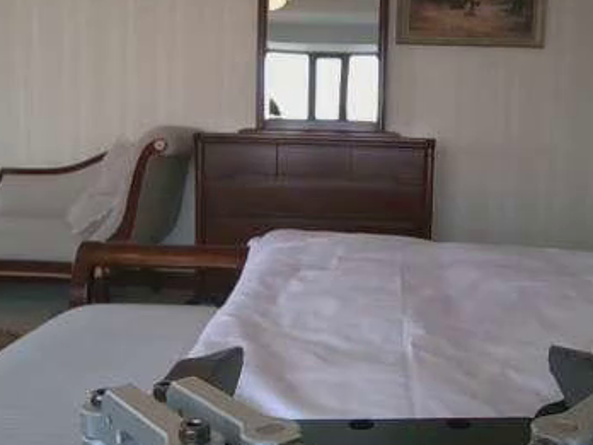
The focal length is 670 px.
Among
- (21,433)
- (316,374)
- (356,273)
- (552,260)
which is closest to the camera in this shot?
(316,374)

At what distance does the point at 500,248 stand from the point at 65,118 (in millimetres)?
2859

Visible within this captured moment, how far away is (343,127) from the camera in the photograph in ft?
11.86

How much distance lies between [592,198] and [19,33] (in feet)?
10.64

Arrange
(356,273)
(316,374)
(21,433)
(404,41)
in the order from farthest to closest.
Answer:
1. (404,41)
2. (356,273)
3. (21,433)
4. (316,374)

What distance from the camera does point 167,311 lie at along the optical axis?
168.7 centimetres

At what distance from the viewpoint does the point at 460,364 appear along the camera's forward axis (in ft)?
2.62

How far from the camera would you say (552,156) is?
3.55 meters

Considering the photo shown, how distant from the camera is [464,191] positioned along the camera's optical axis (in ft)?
11.90

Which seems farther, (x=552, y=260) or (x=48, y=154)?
(x=48, y=154)

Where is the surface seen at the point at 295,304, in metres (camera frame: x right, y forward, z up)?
(0.000, 1.111, -0.134)

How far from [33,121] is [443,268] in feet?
10.13

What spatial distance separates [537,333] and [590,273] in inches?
19.25

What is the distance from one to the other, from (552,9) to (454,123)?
804mm

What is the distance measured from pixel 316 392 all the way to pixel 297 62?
3.04 meters

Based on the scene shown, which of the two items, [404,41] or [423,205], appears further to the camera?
[404,41]

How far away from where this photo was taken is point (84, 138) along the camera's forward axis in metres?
3.79

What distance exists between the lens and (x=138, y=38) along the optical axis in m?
3.69

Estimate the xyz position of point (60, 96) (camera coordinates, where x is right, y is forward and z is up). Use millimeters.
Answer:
(-1276, 3770, 689)

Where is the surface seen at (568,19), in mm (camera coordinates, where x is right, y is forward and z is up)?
(1457, 3454, 1089)

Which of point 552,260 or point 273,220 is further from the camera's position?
point 273,220

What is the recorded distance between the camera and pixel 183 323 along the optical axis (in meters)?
1.59

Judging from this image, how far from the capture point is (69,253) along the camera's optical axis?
311.0 cm
